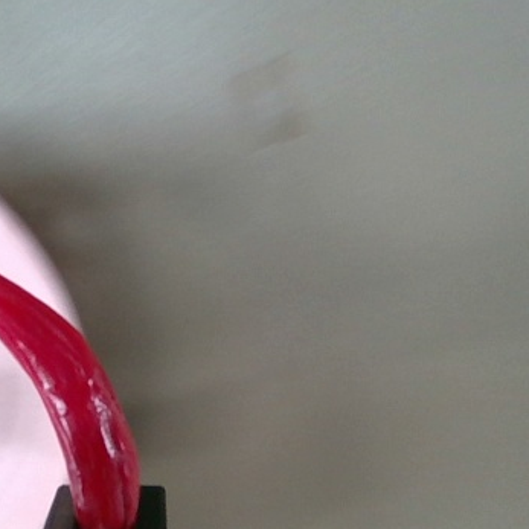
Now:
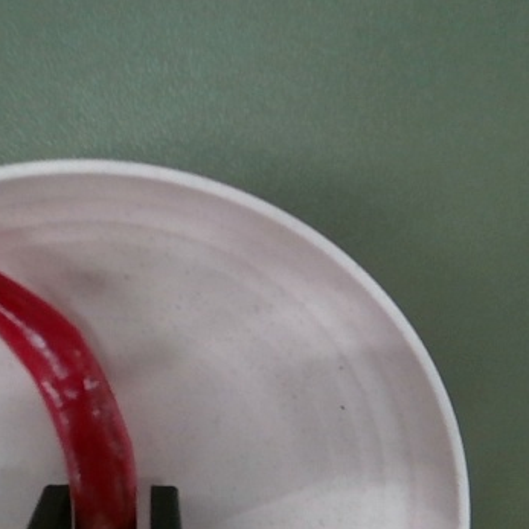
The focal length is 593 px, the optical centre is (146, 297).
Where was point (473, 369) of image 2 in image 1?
[131, 300]
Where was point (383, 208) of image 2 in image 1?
[59, 163]
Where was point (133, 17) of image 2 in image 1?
out of view
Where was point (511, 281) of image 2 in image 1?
[165, 234]
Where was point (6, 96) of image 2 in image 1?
out of view
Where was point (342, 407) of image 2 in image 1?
hidden
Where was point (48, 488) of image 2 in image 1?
on the gripper
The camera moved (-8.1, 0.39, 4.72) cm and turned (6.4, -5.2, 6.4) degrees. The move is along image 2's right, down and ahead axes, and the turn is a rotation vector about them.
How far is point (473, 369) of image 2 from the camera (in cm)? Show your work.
In image 1: (131, 300)
Lens distortion: small
With the camera's turn undone = (131, 300) rotated by (-6.4, 5.2, -6.4) degrees = (189, 365)
Parallax in x = 189 - 473 = -284 px
Pixels from centre = 189 - 146 = 43 px
Depth = (focal length * move right - pixels from centre * move ahead) / parallax = (593 * (-8.1) - 43 * 4.72) / (-284) = (-4803.3 - 202.96) / (-284) = -5006.26 / (-284) = 17.6 cm
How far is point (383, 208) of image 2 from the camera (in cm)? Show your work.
In image 1: (59, 163)
Lens distortion: small
With the camera's turn undone = (59, 163) rotated by (-6.4, 5.2, -6.4) degrees = (104, 239)
Parallax in x = 104 - 383 = -279 px
Pixels from centre = 104 - 146 = -42 px
Depth = (focal length * move right - pixels from centre * move ahead) / parallax = (593 * (-8.1) - (-42) * 4.72) / (-279) = (-4803.3 - (-198.24)) / (-279) = -4605.06 / (-279) = 16.5 cm
